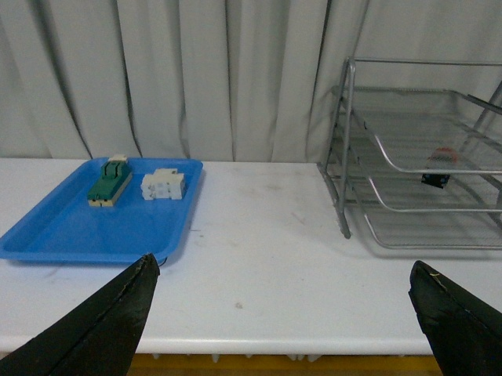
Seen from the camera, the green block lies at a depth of 23.9 in.
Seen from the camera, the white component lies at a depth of 23.7 in.
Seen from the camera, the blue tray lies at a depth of 21.4 in.
